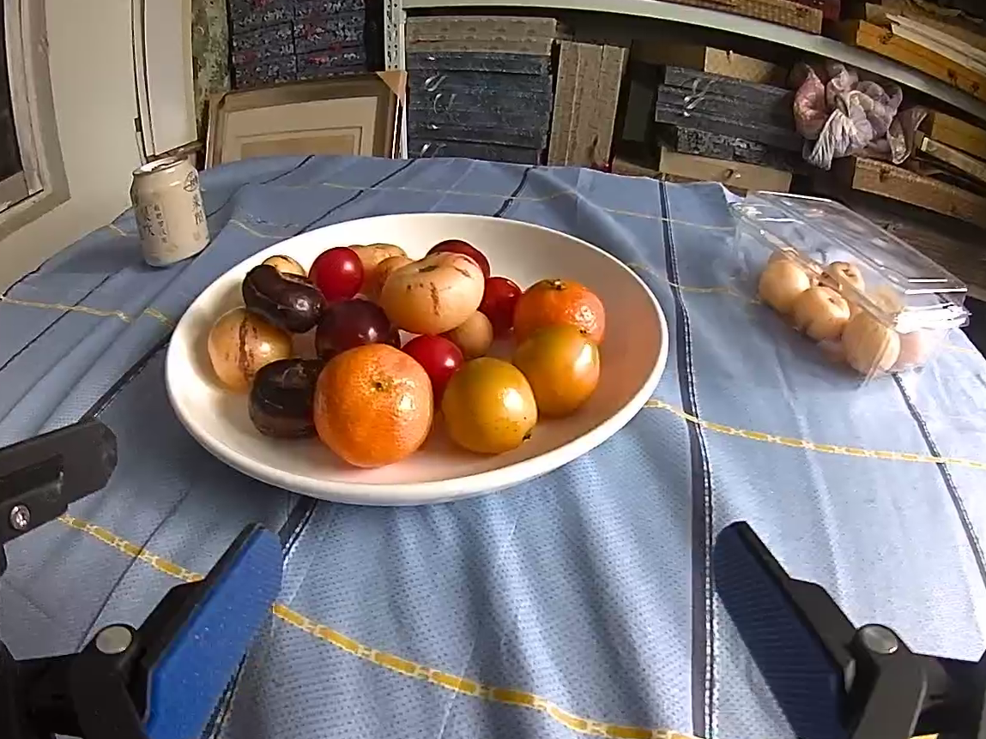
Is the orange seen at x=372, y=399's width under 3 cm?
no
How far from the camera would you say the white drink can is in centimetres?
about 36.1 cm
Between the dark purple fruit seen at x=291, y=303 and the white plate, which is at greater depth?
the white plate
